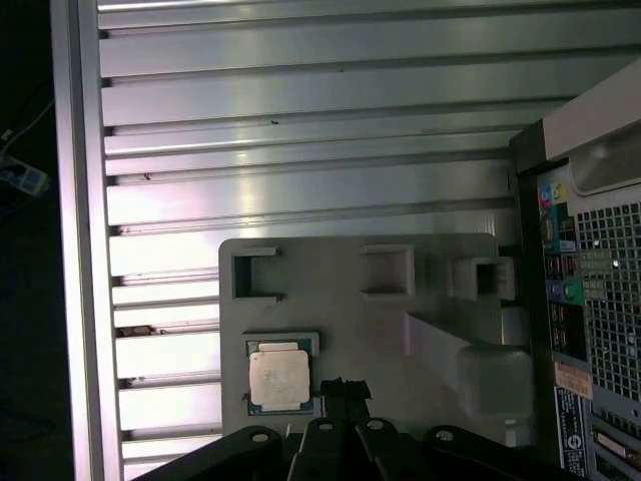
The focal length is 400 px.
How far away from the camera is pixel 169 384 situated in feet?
1.007

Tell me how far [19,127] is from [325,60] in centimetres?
120.8

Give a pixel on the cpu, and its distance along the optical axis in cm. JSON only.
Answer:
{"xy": [278, 379], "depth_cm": 28.7}

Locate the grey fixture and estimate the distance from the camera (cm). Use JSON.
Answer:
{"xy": [331, 302], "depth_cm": 30.5}

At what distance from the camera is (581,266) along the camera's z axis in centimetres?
25.8

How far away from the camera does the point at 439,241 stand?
309 millimetres

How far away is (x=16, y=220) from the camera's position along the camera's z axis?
111.5 centimetres

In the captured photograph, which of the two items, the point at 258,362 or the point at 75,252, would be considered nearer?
the point at 258,362

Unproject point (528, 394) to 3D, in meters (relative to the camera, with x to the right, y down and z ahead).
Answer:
(0.088, 0.063, 0.166)

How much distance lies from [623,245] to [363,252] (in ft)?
0.504

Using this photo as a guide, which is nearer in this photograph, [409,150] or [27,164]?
[409,150]

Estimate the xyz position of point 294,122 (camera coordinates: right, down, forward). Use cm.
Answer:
(-2.0, -9.8, 31.7)

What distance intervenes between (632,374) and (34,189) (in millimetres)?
1339

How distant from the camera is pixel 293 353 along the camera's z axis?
28.8 centimetres

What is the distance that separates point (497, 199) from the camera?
31.8cm

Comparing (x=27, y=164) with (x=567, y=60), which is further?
(x=27, y=164)

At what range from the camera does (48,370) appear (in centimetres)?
110.7

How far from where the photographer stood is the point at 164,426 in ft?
0.999

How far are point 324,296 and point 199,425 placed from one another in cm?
13.9
